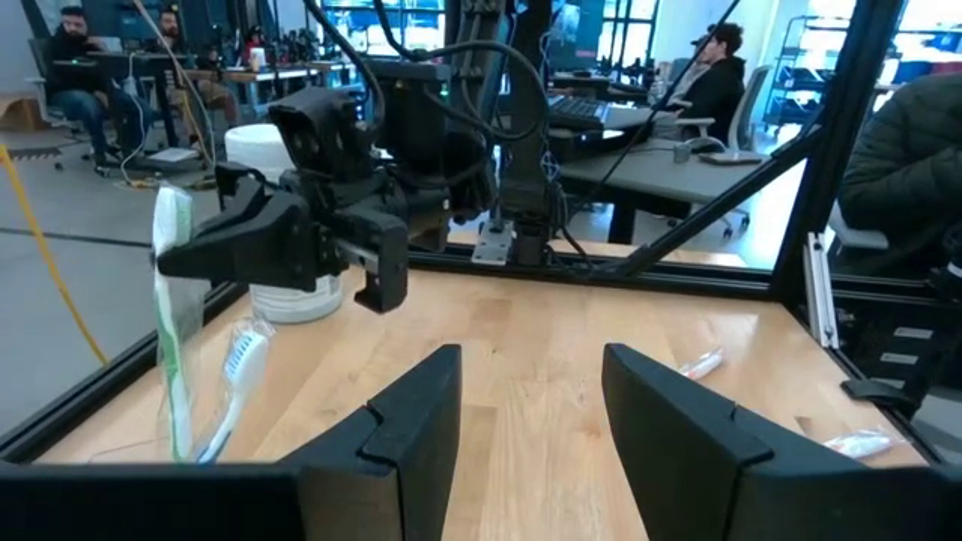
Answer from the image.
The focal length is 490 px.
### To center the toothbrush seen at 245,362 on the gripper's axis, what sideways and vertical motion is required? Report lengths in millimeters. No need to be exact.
125 millimetres to the left and 63 millimetres down to line up with the toothbrush seen at 245,362.

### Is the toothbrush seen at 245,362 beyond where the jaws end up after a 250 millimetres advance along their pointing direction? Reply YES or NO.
NO

